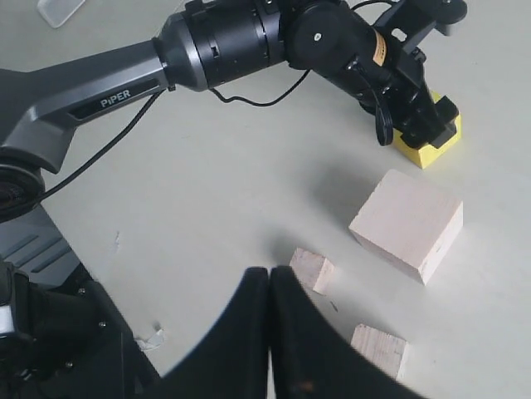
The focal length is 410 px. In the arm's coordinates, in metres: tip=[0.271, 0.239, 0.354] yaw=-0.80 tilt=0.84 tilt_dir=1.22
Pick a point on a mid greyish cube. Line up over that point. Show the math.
Mid greyish cube: at (380, 349)
Going straight down, the gripper lands at: (415, 337)
Offset right in the image: about -0.029 m
Offset up in the image: about -0.012 m
Image right, in the arm's axes = (cos(yaw), sin(yaw)) = (cos(-0.80), sin(-0.80)) = (0.697, -0.717)
Image up, in the arm's axes = (-sin(yaw), cos(yaw)) = (0.717, 0.697)
Move = offset right * image right + offset up * image up = -0.029 * (0.697, -0.717) + (-0.012) * (0.717, 0.697) = (-0.029, 0.012) m
Goal = tip + move = (0.271, 0.239) + (-0.029, 0.012) = (0.242, 0.251) m
Length of the move = sqrt((-0.029)^2 + 0.012^2) = 0.031 m
Lined up to begin with (within 0.02 m)? 0.031 >= 0.02, so no
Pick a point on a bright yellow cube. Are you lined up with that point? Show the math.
Bright yellow cube: at (432, 147)
Going straight down, the gripper lands at: (415, 337)
Offset right in the image: about 0.047 m
Offset up in the image: about 0.205 m
Image right, in the arm's axes = (cos(yaw), sin(yaw)) = (cos(-0.80), sin(-0.80)) = (0.697, -0.717)
Image up, in the arm's axes = (-sin(yaw), cos(yaw)) = (0.717, 0.697)
Move = offset right * image right + offset up * image up = 0.047 * (0.697, -0.717) + 0.205 * (0.717, 0.697) = (0.180, 0.109) m
Goal = tip + move = (0.271, 0.239) + (0.180, 0.109) = (0.451, 0.348) m
Length of the move = sqrt(0.180^2 + 0.109^2) = 0.210 m
Lined up (within 0.02 m)? 0.210 >= 0.02, so no
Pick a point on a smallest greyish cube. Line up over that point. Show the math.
Smallest greyish cube: at (312, 268)
Going straight down, the gripper lands at: (415, 337)
Offset right in the image: about -0.100 m
Offset up in the image: about 0.072 m
Image right, in the arm's axes = (cos(yaw), sin(yaw)) = (cos(-0.80), sin(-0.80)) = (0.697, -0.717)
Image up, in the arm's axes = (-sin(yaw), cos(yaw)) = (0.717, 0.697)
Move = offset right * image right + offset up * image up = -0.100 * (0.697, -0.717) + 0.072 * (0.717, 0.697) = (-0.018, 0.122) m
Goal = tip + move = (0.271, 0.239) + (-0.018, 0.122) = (0.253, 0.361) m
Length of the move = sqrt((-0.018)^2 + 0.122^2) = 0.123 m
Lined up to begin with (within 0.02 m)? 0.123 >= 0.02, so no
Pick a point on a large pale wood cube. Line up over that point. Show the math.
Large pale wood cube: at (406, 224)
Going straight down, the gripper lands at: (415, 337)
Offset right in the image: about 0.013 m (measured parallel to the ground, though from here the point appears left of the landing spot)
Offset up in the image: about 0.103 m
Image right, in the arm's axes = (cos(yaw), sin(yaw)) = (cos(-0.80), sin(-0.80)) = (0.697, -0.717)
Image up, in the arm's axes = (-sin(yaw), cos(yaw)) = (0.717, 0.697)
Move = offset right * image right + offset up * image up = 0.013 * (0.697, -0.717) + 0.103 * (0.717, 0.697) = (0.083, 0.062) m
Goal = tip + move = (0.271, 0.239) + (0.083, 0.062) = (0.354, 0.301) m
Length of the move = sqrt(0.083^2 + 0.062^2) = 0.104 m
Lined up to begin with (within 0.02 m)? 0.104 >= 0.02, so no
